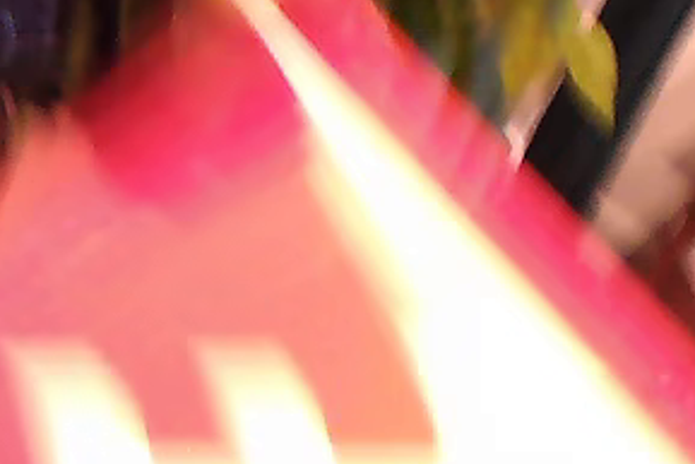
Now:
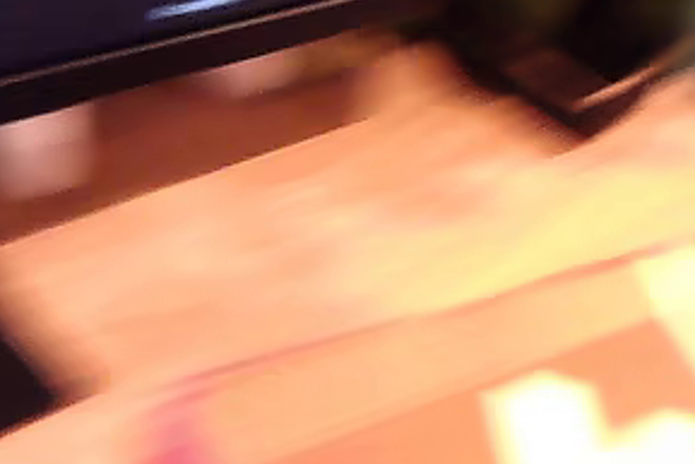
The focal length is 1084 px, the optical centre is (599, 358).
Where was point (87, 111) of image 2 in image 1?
out of view
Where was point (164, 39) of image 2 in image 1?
out of view
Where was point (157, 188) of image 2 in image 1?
out of view
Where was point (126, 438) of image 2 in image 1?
out of view
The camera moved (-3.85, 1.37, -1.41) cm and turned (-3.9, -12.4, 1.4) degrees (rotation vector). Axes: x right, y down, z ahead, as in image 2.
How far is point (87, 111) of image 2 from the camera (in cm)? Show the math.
Same point in image 1: out of view, so can't triangulate
Estimated depth: about 51.3 cm
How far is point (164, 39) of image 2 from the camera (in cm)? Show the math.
Same point in image 1: out of view, so can't triangulate
Estimated depth: about 38.3 cm
